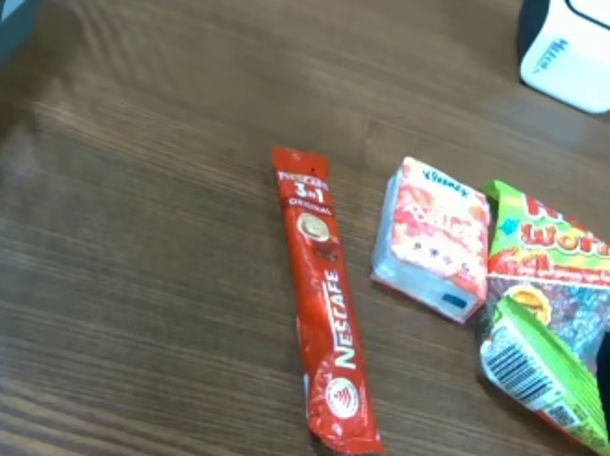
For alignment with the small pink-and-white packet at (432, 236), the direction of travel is right.
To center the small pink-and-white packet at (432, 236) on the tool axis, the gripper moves 6.2 cm to the right and 9.9 cm down.
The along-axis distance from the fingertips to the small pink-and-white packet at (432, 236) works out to 17.2 cm.
